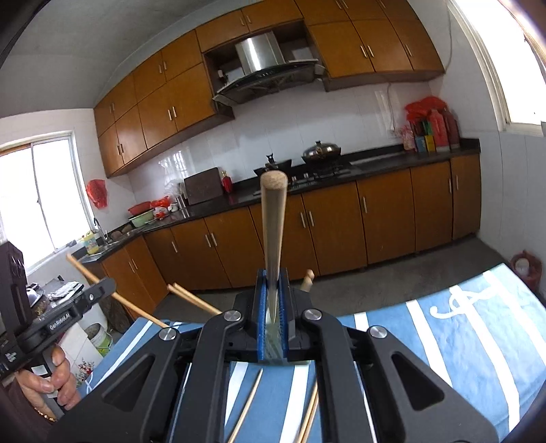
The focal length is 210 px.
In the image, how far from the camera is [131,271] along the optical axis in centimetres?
151.7

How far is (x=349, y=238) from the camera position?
142.5 centimetres

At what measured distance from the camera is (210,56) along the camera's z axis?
1.381m

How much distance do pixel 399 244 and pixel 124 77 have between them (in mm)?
3089

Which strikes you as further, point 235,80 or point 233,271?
point 233,271

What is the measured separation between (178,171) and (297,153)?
1287 millimetres

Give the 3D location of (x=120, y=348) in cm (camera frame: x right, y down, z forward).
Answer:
(-49.1, 40.9, 45.2)

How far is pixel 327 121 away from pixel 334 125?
0.236 ft

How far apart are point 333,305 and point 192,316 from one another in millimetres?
1114

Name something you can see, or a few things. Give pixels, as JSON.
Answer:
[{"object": "chopstick", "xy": [272, 221]}]

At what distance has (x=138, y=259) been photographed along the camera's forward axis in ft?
5.381

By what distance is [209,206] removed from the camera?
5.682 feet

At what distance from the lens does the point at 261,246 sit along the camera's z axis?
155.7 cm

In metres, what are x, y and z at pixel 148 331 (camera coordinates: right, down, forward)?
(-0.406, 0.360, 0.530)

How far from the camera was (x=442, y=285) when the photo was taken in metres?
1.010

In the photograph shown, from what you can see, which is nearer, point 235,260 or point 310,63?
point 310,63

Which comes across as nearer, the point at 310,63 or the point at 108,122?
the point at 310,63

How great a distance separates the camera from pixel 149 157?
6.507ft
